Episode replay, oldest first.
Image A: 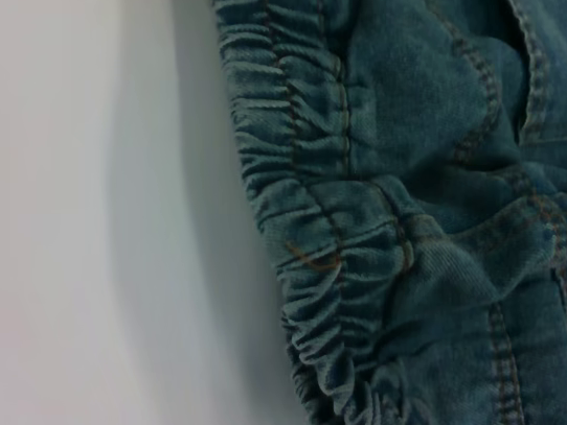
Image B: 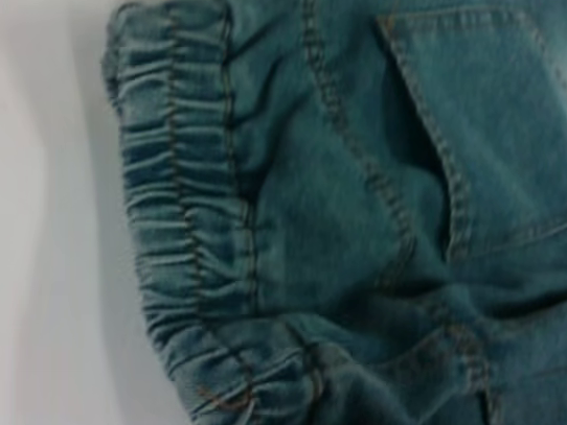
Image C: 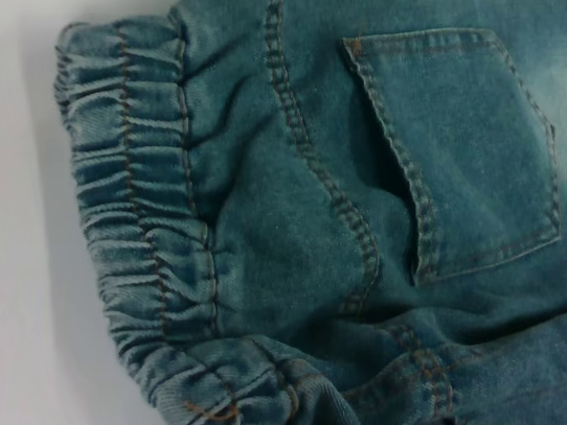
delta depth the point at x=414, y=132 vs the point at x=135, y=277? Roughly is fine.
Approximately 78 mm.
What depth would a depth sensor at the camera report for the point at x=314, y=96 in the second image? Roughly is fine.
Approximately 254 mm.
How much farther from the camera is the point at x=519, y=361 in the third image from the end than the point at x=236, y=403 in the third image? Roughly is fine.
39 mm.
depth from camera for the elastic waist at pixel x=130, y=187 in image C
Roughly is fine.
Approximately 212 mm.
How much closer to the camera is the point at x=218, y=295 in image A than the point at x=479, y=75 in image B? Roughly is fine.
113 mm.
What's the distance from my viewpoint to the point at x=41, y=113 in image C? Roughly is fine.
Approximately 212 mm.
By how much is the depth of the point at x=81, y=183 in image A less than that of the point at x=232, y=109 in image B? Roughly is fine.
49 mm.
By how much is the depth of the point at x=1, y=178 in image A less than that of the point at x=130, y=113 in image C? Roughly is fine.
41 mm.
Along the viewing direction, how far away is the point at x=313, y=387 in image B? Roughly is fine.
Approximately 209 mm.
